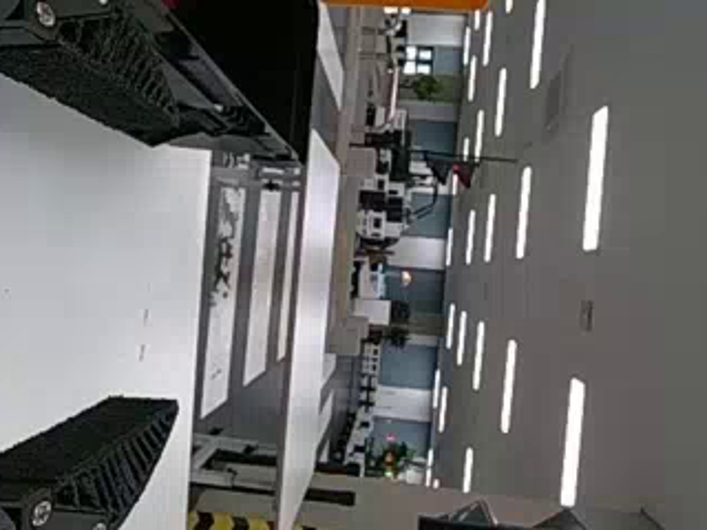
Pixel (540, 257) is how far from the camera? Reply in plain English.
18.9 feet.
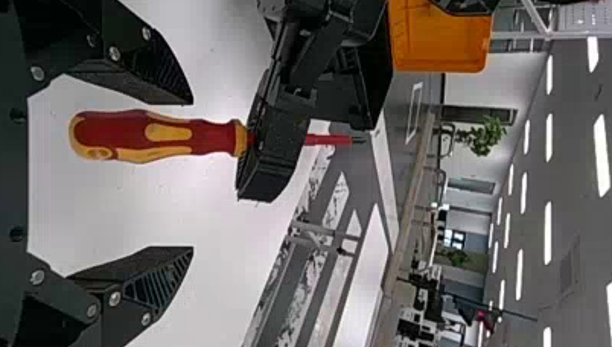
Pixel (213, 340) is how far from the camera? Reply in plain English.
1.7 feet.
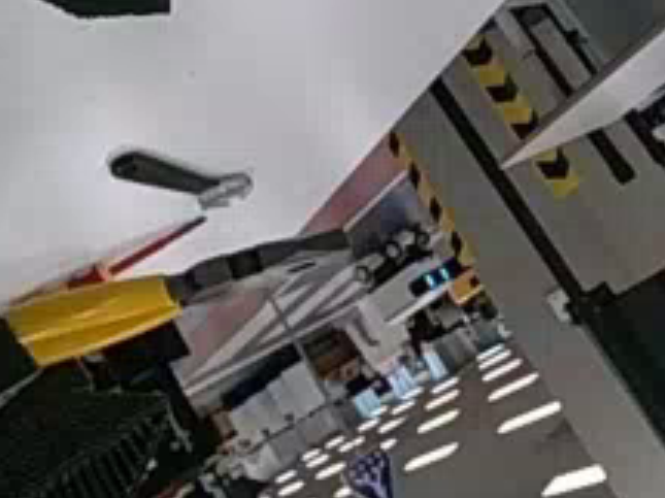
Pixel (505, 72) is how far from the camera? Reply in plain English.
8.7 feet.
